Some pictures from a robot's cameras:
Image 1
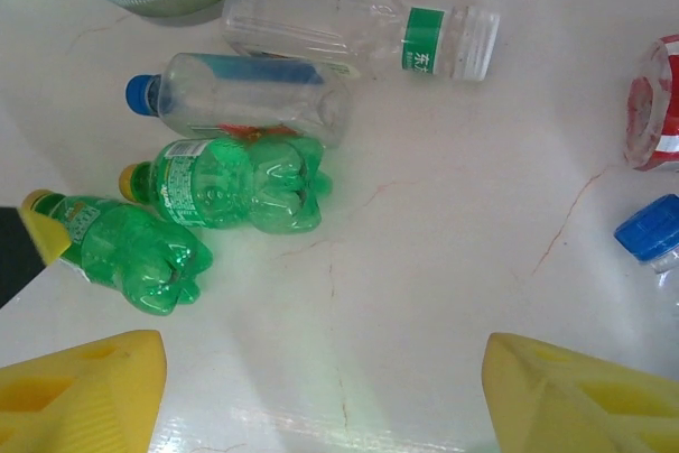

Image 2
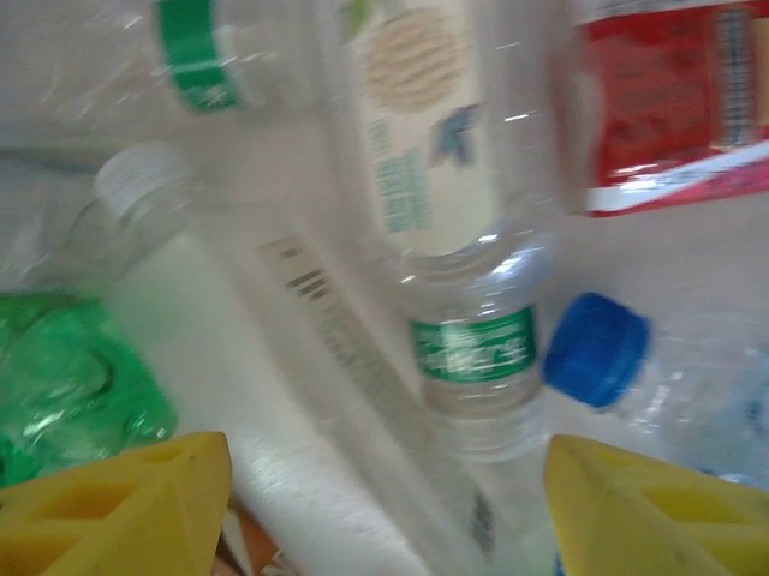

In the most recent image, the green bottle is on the left.
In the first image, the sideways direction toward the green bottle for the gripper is left.
